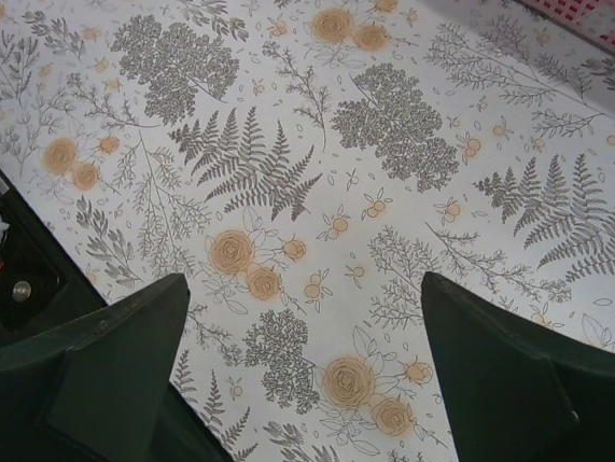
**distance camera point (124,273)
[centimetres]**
About 38.8 centimetres.

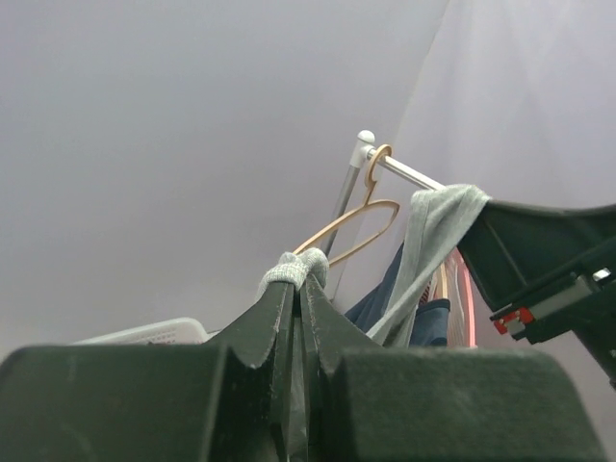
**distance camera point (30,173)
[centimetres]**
About 56.9 centimetres.

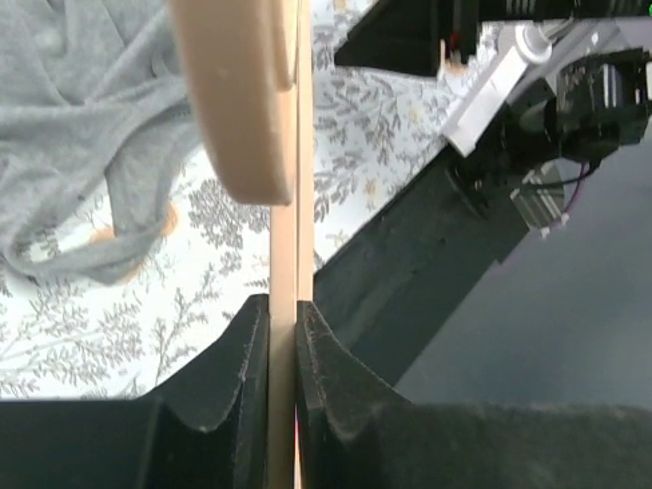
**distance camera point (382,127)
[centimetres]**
About 50.7 centimetres.

